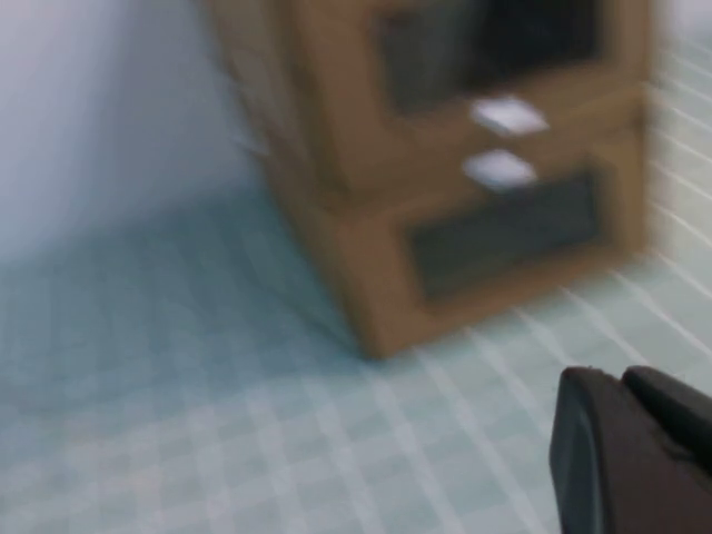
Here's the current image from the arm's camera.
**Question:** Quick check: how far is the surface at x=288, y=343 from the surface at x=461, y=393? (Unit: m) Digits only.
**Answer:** 0.130

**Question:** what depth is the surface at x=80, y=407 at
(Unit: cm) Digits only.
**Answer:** 46.1

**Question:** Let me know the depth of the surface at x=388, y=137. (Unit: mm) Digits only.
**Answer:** 367

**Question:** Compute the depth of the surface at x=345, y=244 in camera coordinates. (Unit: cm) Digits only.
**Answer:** 39.5

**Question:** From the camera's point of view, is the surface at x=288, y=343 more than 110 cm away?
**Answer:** no

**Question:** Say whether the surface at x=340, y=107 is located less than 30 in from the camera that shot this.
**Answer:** yes

